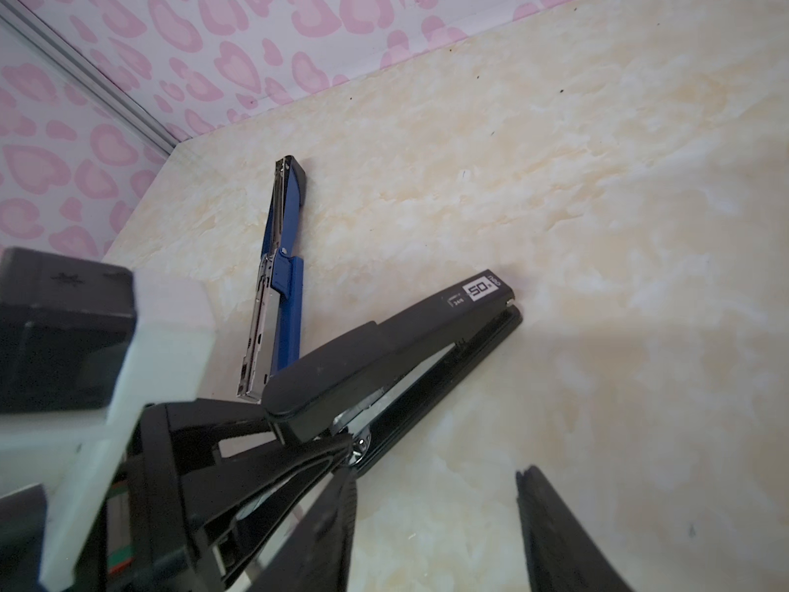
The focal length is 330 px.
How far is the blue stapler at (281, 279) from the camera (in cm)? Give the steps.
Physical size ≈ 4.1 cm
Opposite edges: (257, 275), (302, 283)
Size in pixels = sqrt((302 - 257)^2 + (283 - 275)^2) = 46 px
Distance from the camera = focal length * physical size / size in pixels = 330 * 4.1 / 46 = 29.4 cm
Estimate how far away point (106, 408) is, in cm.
8.8
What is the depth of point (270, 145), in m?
0.492
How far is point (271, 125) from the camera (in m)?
0.523
